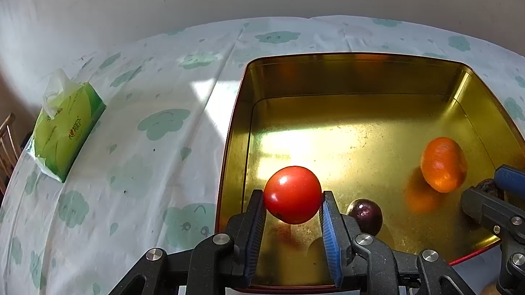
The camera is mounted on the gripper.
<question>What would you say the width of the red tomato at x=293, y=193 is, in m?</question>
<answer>0.029 m</answer>
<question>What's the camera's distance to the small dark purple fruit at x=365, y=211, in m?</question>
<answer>0.125 m</answer>
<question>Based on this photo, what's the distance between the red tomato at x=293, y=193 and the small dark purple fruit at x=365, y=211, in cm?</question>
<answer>5.1 cm</answer>
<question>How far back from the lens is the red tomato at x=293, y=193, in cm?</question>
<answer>10.5 cm</answer>
